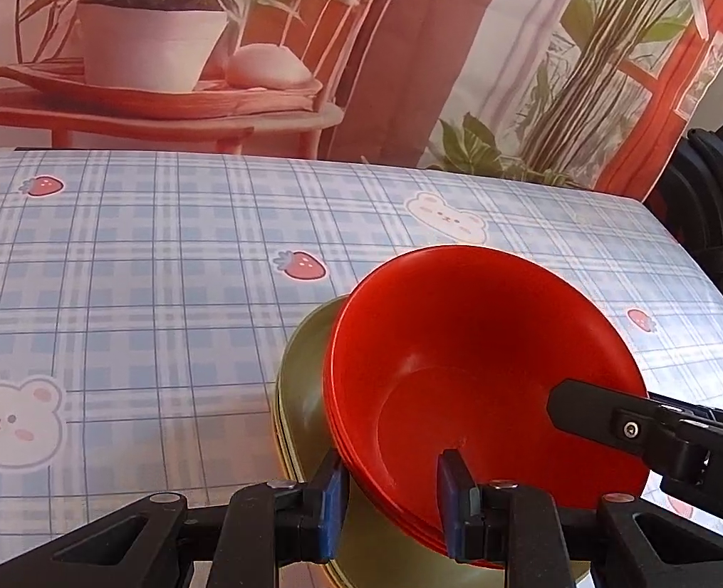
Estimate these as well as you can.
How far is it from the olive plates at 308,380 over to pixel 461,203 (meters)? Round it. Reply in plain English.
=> About 0.26 m.
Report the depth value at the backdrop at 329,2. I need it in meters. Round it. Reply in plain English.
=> 0.42 m or so.
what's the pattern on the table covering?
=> Blue and white plaid with bears and strawberries
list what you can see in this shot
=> A red bowl, an olive green plate, black gripper parts, a patterned table covering and a printed backdrop with plants.
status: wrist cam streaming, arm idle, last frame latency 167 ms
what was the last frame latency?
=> 167 ms
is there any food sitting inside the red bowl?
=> No, the red bowl is empty.
